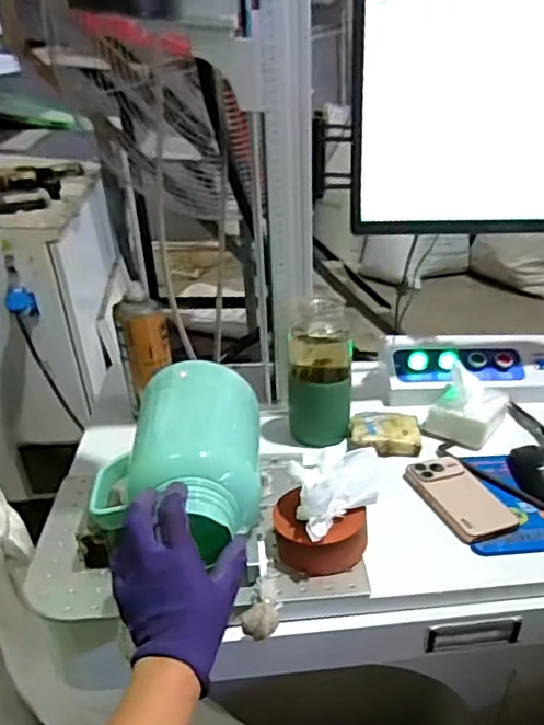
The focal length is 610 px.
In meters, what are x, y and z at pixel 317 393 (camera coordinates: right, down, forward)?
(0.064, 0.047, 0.836)

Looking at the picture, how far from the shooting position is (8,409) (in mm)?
1456

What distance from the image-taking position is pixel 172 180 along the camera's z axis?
186.5 cm

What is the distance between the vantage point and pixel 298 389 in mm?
836

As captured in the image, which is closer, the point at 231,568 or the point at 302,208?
the point at 231,568

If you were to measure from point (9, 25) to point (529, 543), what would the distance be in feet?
5.71

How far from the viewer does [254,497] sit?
60.4 centimetres

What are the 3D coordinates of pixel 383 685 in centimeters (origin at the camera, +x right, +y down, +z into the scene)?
(20.9, 62.5, 107.6)

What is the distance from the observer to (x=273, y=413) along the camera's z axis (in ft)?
3.01

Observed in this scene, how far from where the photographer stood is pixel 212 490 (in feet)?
1.89

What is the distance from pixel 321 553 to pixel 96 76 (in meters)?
1.83

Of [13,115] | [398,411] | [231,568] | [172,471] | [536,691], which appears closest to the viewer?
[231,568]

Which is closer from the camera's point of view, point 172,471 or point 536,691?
point 172,471

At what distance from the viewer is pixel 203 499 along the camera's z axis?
56.1 cm

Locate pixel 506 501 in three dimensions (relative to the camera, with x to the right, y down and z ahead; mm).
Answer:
(285, 166, 700)

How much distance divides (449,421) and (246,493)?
348 millimetres

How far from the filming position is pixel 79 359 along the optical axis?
4.683 feet

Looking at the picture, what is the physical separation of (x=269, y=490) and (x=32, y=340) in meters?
0.82

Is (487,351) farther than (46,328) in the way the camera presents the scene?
No

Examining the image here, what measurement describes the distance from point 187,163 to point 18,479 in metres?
0.91

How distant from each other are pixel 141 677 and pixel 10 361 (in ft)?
3.57

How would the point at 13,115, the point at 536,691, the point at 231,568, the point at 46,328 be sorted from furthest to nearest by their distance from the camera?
the point at 13,115
the point at 46,328
the point at 536,691
the point at 231,568

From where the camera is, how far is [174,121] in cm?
179.4
